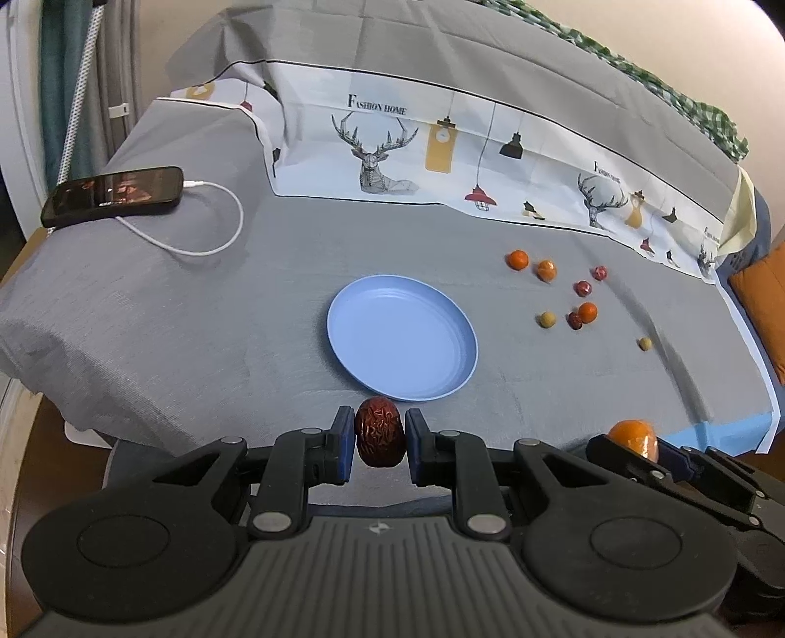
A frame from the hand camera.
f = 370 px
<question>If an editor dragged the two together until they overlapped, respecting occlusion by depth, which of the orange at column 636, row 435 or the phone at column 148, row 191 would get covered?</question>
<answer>The phone</answer>
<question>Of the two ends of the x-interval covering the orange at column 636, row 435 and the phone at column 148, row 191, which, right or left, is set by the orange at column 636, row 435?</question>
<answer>Right</answer>
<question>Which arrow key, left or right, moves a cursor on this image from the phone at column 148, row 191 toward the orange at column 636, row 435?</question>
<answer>Right</answer>
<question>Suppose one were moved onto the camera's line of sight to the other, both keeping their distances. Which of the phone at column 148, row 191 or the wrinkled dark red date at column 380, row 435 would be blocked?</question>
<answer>The phone</answer>
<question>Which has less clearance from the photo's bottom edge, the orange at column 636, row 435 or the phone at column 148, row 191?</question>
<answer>The orange</answer>
